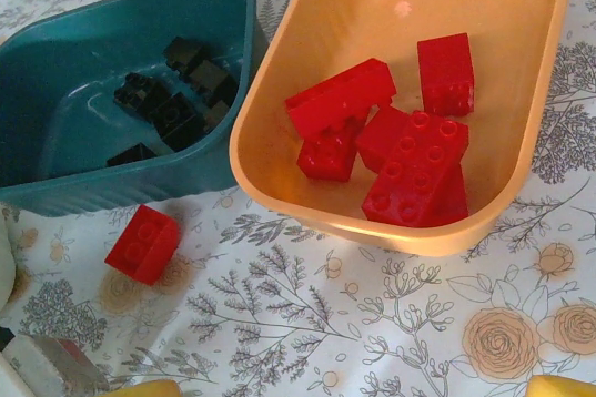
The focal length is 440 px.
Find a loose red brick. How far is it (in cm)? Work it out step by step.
Pixel: (143, 244)
Edge pixels: (128, 277), (164, 214)
Size in the image = sqrt((164 - 128)^2 + (277 - 214)^2) = 73 px
Real size: about 4.8 cm
Distance from the camera = focal length * real size / size in the image = 440 * 4.8 / 73 = 28.9 cm
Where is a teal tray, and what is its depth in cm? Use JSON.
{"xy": [91, 93], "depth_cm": 39.7}
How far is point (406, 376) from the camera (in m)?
0.240
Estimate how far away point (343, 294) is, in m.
0.267
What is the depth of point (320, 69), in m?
0.311
